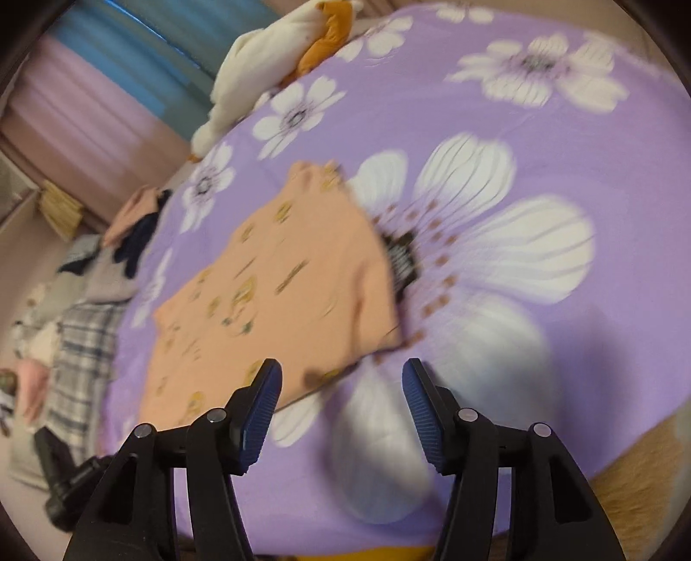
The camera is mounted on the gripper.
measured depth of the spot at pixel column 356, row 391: 13.0 centimetres
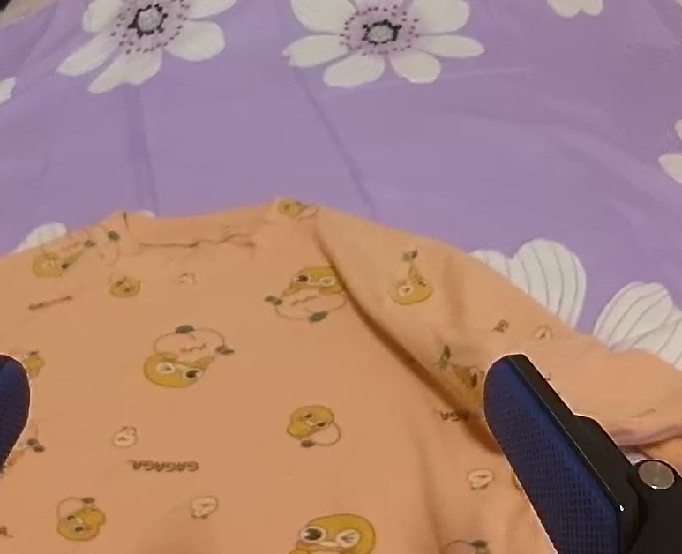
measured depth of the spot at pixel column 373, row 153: 42.8 centimetres
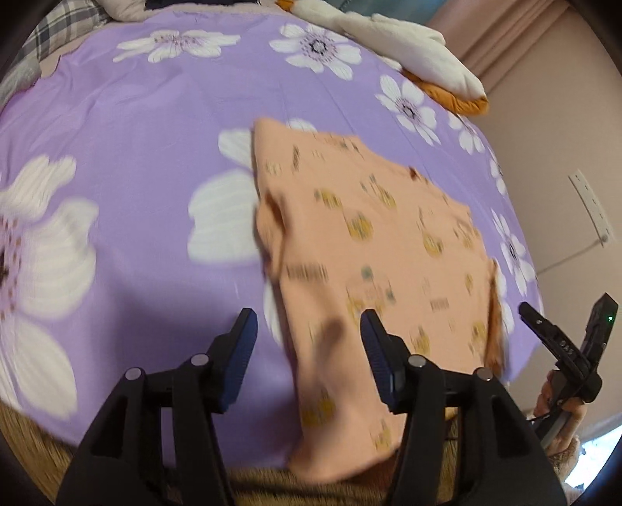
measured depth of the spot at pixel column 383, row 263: 20.0 centimetres
